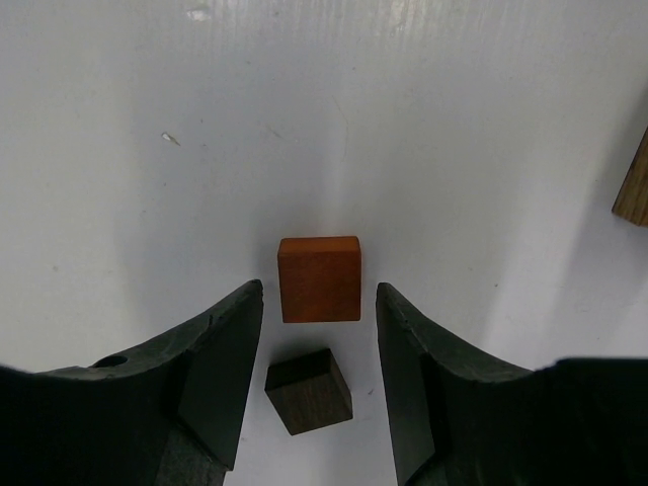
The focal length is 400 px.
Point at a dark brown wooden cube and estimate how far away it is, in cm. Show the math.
Pixel: (309, 390)
Edges: (297, 357), (318, 427)
Size in the image = √((318 - 297)² + (427 - 357)²) = 73 px
Real size ≈ 3.2 cm
Depth = focal length × real size / size in the image = 400 × 3.2 / 73 = 17.5 cm
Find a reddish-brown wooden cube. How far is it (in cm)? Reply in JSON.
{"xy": [319, 265], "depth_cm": 14.2}
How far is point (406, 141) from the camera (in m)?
0.138
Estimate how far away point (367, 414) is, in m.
0.191
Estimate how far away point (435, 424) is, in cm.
6.1
